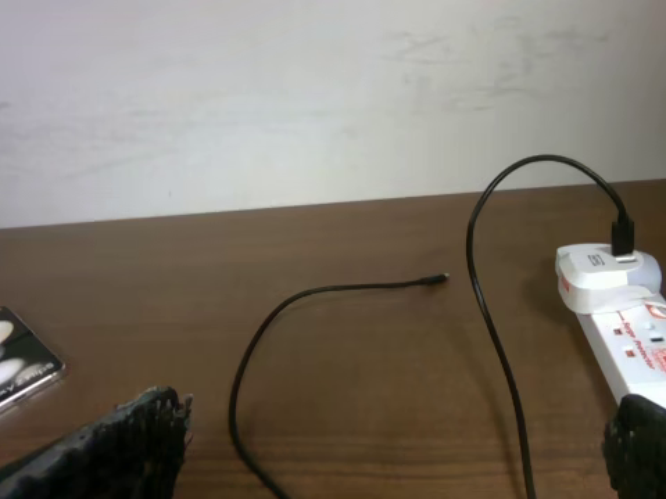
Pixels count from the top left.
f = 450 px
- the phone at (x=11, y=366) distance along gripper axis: 22.8cm
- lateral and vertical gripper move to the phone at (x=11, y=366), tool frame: Left: 33.1cm and down: 17.7cm
